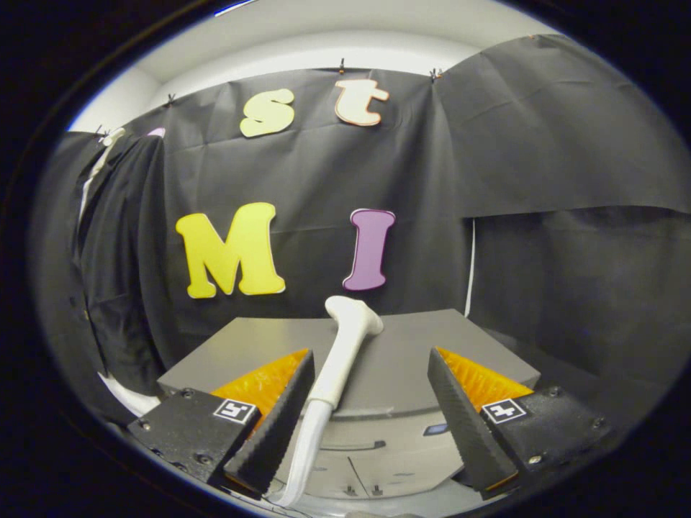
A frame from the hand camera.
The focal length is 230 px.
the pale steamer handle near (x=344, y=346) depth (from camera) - 27.5 centimeters
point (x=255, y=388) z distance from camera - 9.1 centimeters
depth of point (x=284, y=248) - 67.0 centimeters
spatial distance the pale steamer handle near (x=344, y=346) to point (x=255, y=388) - 19.6 centimeters
